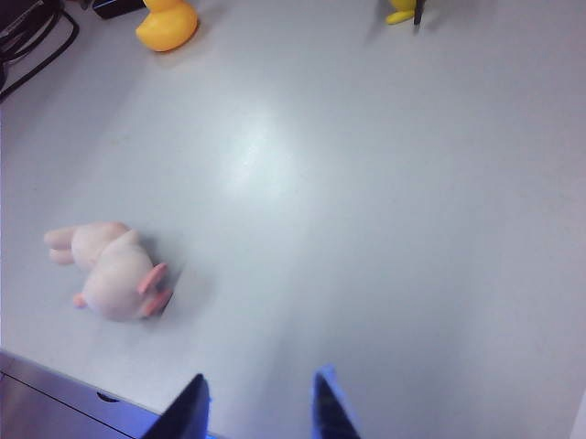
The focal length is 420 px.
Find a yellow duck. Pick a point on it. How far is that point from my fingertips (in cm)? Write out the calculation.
Where the fingertips would meet: pixel (259, 380), depth ≈ 9.6 cm
Yellow duck: pixel (169, 25), depth ≈ 31.7 cm
Ahead = object depth − fingertip depth = 31.7 − 9.6 = 22.1 cm
Right of the fingertips ≈ -8.8 cm
Down from the fingertips ≈ -18.3 cm
Distance = √(ahead² + right² + down²) = √(22.1² + (-8.8)² + (-18.3)²) = 30.0 cm
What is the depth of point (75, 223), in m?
0.26
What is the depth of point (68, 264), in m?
0.24
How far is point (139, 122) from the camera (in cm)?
29.7
